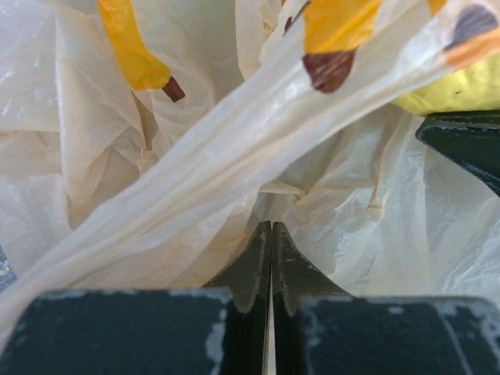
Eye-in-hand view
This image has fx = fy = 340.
**How far is the plastic bag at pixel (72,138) from the end of the gripper fingers? [millimeters]**
87 mm

